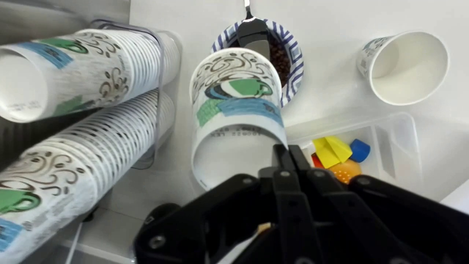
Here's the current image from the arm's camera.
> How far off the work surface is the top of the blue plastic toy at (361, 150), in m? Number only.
0.021
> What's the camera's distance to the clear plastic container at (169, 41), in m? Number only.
0.420
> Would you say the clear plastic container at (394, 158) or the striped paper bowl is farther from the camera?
clear plastic container
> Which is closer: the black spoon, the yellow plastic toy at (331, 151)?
black spoon
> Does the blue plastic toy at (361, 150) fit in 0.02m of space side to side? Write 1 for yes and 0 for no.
0
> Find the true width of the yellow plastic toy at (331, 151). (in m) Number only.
0.053
